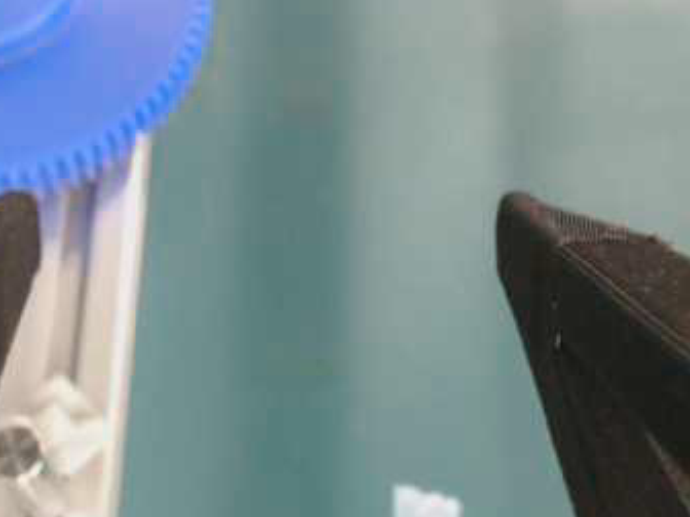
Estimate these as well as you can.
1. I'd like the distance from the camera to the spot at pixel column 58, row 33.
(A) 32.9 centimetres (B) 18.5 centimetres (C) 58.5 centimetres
A
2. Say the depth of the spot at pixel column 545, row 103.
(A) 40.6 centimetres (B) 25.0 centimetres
A
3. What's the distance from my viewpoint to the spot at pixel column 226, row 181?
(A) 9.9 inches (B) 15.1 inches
B
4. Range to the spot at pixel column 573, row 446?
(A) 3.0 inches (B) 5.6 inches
B
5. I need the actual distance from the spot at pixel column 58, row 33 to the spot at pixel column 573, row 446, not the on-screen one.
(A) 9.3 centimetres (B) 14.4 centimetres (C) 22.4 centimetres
C
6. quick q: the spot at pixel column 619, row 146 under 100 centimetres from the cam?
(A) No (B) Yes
B
